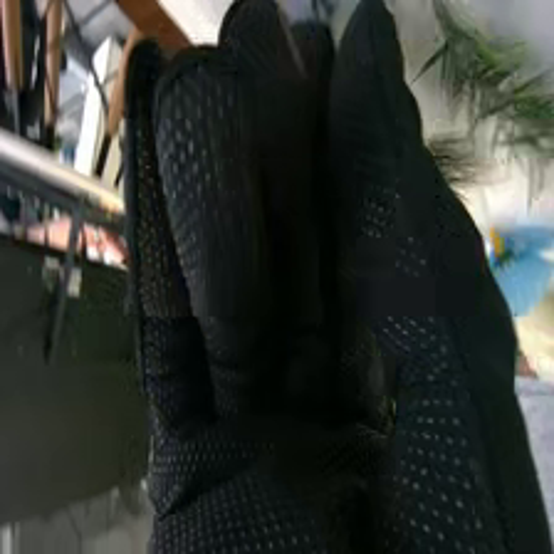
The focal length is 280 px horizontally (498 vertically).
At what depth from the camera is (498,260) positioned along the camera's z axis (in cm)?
17.0

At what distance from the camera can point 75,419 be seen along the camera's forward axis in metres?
0.69

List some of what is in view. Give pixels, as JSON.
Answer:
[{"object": "green sprig", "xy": [495, 80]}]

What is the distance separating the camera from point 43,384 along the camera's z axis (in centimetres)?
62.8

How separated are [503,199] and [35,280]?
0.81 m

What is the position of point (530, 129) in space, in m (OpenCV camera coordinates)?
(0.115, -0.037, 0.127)

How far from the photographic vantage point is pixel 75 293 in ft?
2.21

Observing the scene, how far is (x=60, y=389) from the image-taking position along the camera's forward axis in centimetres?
65.6

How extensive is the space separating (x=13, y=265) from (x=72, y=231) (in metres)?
0.12

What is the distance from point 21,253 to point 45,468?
0.930ft

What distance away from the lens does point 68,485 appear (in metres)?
0.68

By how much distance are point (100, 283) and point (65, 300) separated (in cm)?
8.2

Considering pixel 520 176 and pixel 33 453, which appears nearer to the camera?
pixel 520 176

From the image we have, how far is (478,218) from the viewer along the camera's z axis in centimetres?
17.2

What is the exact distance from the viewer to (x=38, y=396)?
622 mm

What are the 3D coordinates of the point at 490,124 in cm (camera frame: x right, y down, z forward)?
(10.2, -4.1, 13.3)

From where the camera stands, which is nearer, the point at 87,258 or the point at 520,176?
the point at 520,176
